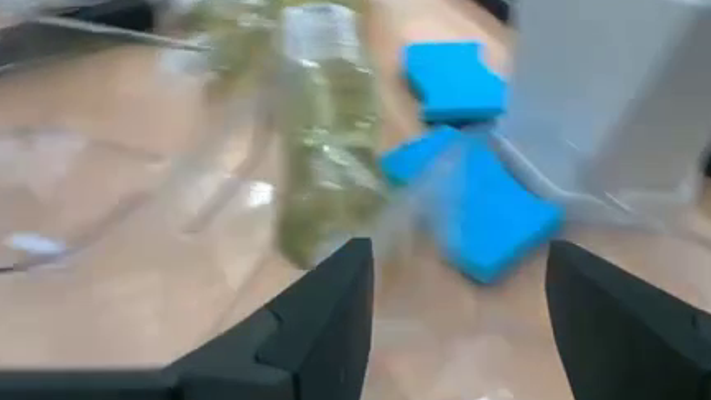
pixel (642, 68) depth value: 23 centimetres
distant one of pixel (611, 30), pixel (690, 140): Pixel (690, 140)
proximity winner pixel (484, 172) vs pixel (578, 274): Pixel (578, 274)
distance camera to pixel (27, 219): 33 centimetres
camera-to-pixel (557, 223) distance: 29 centimetres
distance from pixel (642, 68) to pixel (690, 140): 7 centimetres
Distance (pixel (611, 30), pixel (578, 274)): 18 centimetres
